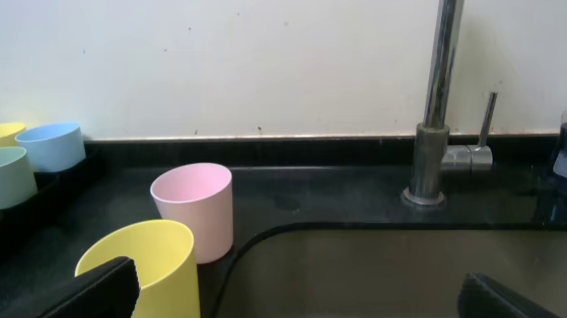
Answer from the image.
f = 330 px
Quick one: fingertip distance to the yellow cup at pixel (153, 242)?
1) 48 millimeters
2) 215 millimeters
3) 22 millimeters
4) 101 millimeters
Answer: 2) 215 millimeters
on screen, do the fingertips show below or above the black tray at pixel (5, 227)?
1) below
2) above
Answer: 1) below
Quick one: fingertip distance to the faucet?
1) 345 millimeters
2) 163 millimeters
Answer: 1) 345 millimeters
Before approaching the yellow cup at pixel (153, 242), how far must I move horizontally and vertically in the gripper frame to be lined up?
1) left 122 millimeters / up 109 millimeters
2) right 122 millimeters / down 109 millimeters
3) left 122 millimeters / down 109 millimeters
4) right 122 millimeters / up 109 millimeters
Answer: 3) left 122 millimeters / down 109 millimeters
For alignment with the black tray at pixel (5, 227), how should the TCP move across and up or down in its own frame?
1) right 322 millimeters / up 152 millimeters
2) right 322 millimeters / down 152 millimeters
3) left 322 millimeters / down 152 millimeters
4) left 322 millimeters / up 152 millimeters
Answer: 3) left 322 millimeters / down 152 millimeters
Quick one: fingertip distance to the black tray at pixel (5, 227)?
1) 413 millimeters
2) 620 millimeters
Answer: 1) 413 millimeters
